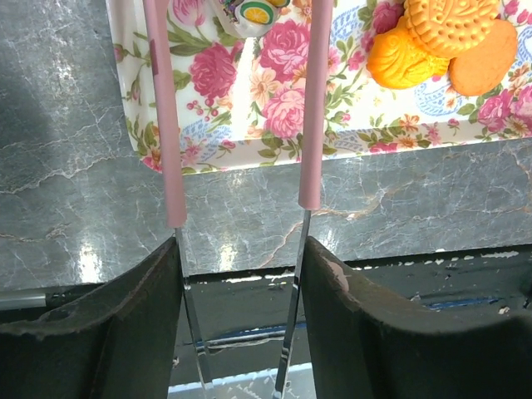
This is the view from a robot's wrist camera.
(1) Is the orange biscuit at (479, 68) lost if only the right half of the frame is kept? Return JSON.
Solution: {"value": "no"}
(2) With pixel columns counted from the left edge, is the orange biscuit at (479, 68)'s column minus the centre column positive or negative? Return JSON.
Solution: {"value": "positive"}
